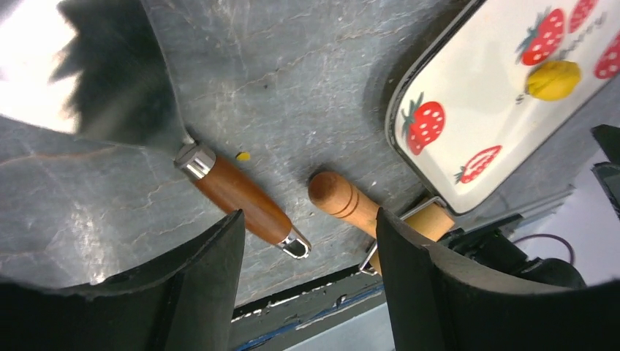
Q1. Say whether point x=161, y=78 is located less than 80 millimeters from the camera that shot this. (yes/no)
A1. No.

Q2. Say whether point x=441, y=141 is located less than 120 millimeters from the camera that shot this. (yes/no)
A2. No.

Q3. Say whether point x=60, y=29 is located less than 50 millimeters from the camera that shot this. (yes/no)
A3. No.

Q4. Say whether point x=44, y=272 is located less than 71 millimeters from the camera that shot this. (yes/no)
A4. No.

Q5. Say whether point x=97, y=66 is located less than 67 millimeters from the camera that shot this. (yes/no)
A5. No.

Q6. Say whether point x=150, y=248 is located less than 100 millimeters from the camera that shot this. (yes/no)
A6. No.

